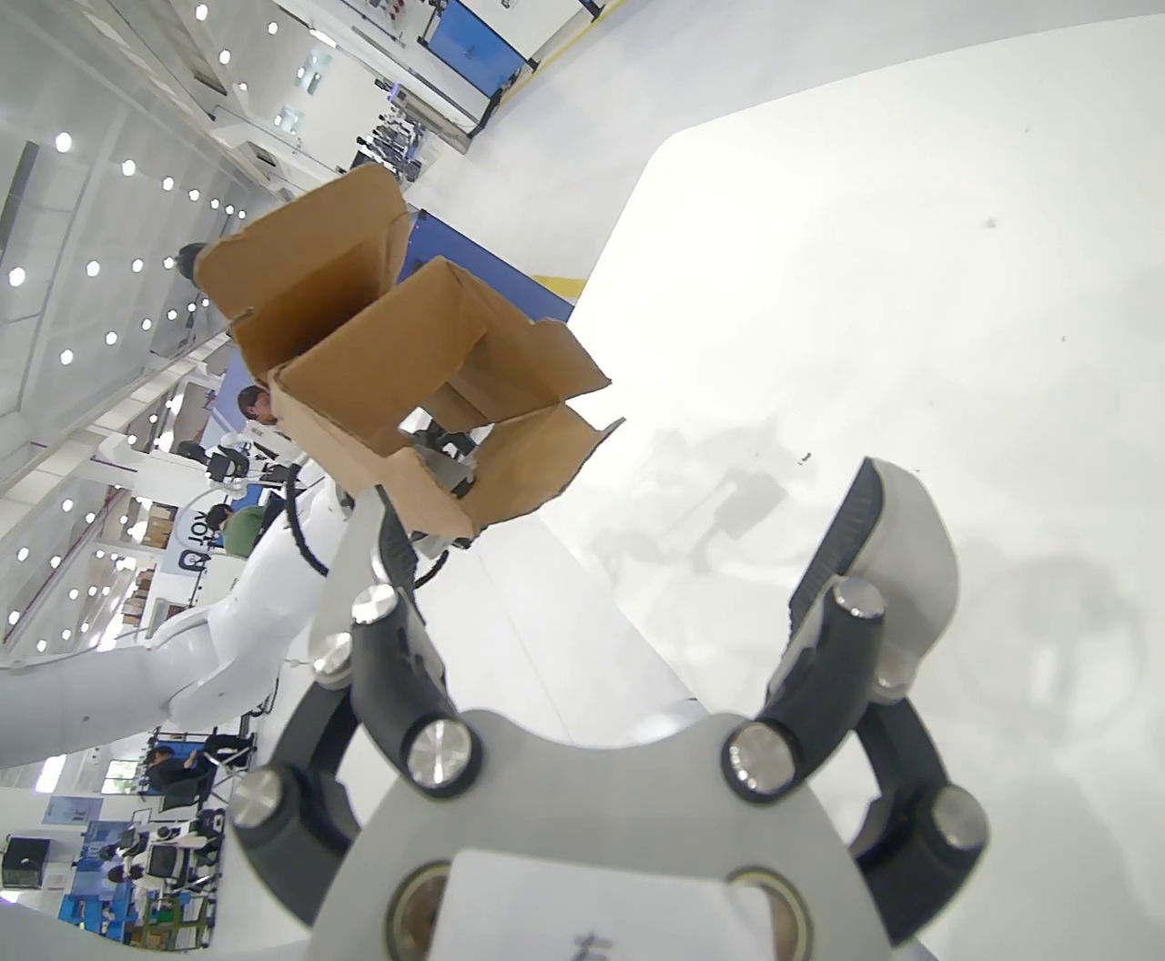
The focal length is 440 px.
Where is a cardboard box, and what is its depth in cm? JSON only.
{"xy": [349, 351], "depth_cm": 15.4}
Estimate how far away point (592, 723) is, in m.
1.287
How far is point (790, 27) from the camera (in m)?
1.634
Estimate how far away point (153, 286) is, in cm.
495.8
